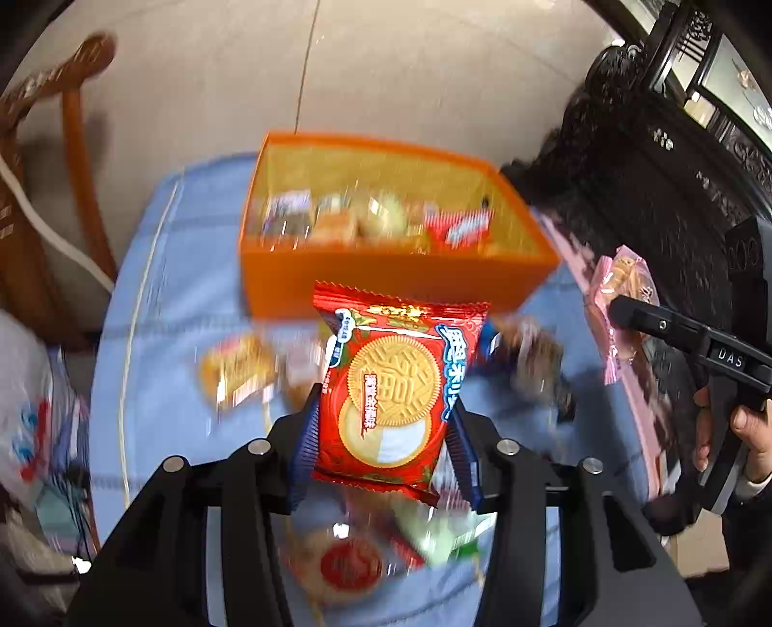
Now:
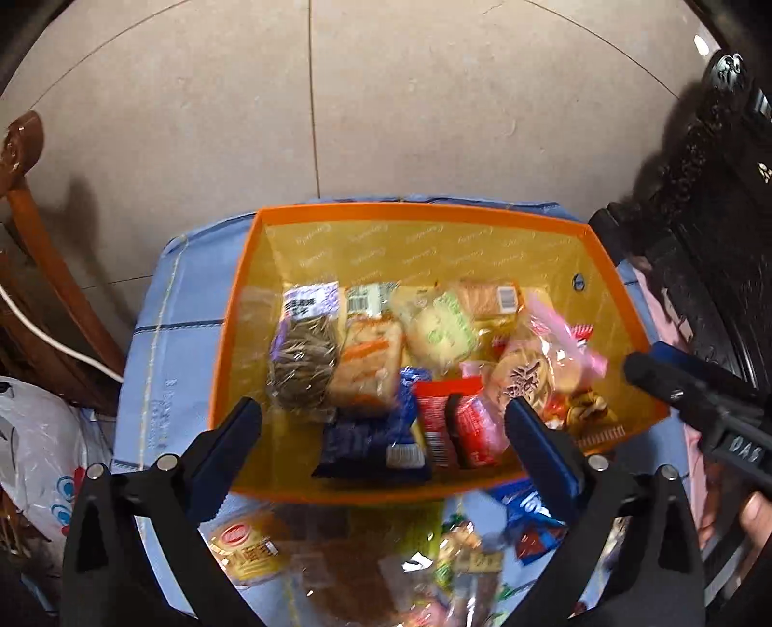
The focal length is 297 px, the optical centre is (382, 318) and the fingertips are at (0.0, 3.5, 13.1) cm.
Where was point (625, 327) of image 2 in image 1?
[529, 235]
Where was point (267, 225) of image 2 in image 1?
[270, 144]
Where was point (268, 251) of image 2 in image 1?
[266, 165]
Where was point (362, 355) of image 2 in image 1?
[331, 225]
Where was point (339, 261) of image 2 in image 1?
[313, 178]
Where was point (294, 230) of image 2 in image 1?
[287, 150]
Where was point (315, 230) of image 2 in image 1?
[301, 152]
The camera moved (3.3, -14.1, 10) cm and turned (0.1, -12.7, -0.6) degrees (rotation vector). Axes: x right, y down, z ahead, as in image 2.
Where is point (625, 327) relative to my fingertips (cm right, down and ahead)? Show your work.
Same point in image 1: (529, 235)
Lens distortion: too large to triangulate
Estimated depth: about 21.1 cm
Right of the camera: about 22.9 cm
Down from the camera: about 0.9 cm
From the fingertips = (right, down, depth) - fingertips = (22.9, 0.9, 21.1) - (0.0, 3.5, 13.1) = (22.9, -2.6, 8.0) cm
Between the fingers? no
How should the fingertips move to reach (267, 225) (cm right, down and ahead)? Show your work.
Same point in image 1: (270, 144)
Lens distortion: too large to triangulate
Estimated depth: about 24.1 cm
Right of the camera: about -10.2 cm
Down from the camera: about -8.2 cm
From the fingertips = (right, down, depth) - fingertips = (-10.2, -8.2, 24.1) - (0.0, 3.5, 13.1) = (-10.2, -11.7, 11.0) cm
Between the fingers? no
